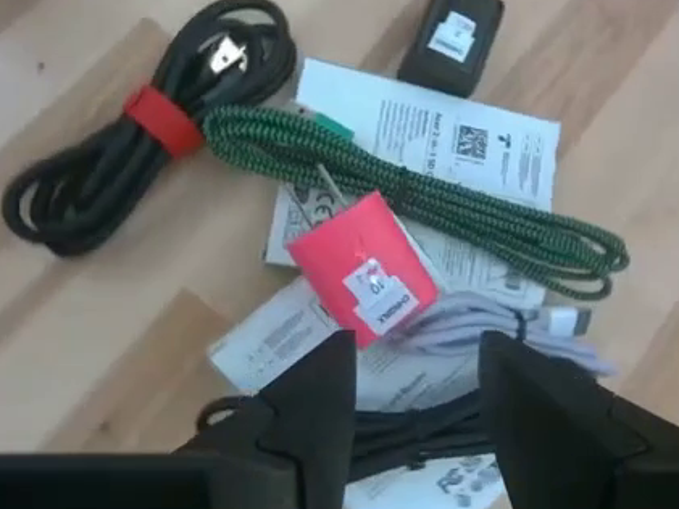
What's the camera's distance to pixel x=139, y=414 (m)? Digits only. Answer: 0.202
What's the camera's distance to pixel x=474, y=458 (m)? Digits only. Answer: 0.197
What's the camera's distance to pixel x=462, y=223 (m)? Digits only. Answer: 0.201
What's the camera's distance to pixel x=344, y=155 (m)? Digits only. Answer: 0.190
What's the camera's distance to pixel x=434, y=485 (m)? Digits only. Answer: 0.194
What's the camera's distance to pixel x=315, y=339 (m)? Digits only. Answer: 0.188
